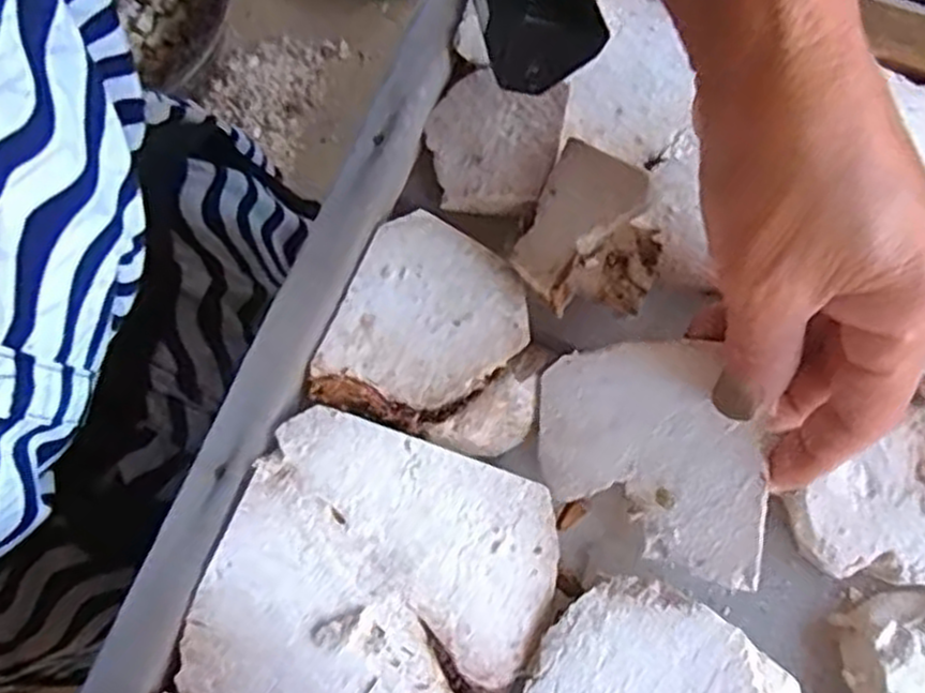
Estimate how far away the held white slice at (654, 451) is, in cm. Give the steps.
Edge pixels: (709, 342), (709, 584)
Real span: about 8.1 cm
Span in the image = 584 - 342 = 242 px
Focal length: about 810 px
Depth = focal length * real span / span in the image = 810 * 8.1 / 242 = 27.1 cm
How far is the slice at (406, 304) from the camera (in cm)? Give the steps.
Edge pixels: (440, 219), (345, 410)
Real span: about 7.6 cm
Span in the image = sqrt((440 - 345)^2 + (410 - 219)^2) = 213 px
Depth = focal length * real span / span in the image = 810 * 7.6 / 213 = 28.9 cm
